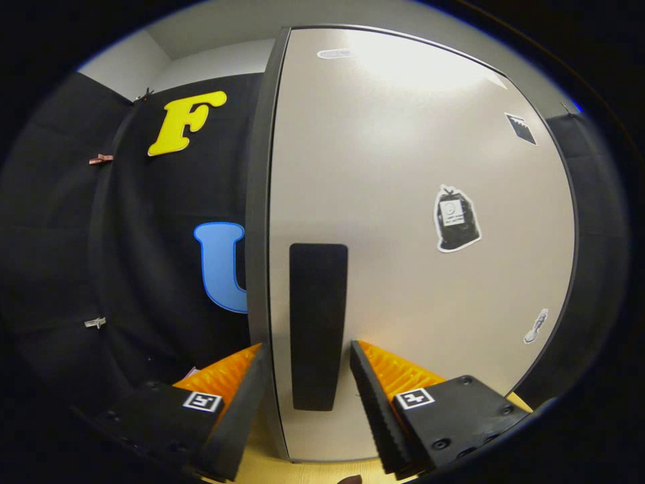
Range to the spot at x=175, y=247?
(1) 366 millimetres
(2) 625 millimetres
(2) 625 millimetres
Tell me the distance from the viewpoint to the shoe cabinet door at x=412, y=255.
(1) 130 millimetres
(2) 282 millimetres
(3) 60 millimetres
(1) 130 millimetres
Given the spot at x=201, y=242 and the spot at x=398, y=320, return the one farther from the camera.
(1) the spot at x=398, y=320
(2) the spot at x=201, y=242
(2) the spot at x=201, y=242
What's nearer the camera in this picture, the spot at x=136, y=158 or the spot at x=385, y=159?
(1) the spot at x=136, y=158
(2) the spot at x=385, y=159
(2) the spot at x=385, y=159
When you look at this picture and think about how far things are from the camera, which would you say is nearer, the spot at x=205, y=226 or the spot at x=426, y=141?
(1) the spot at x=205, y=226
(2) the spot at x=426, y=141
(2) the spot at x=426, y=141
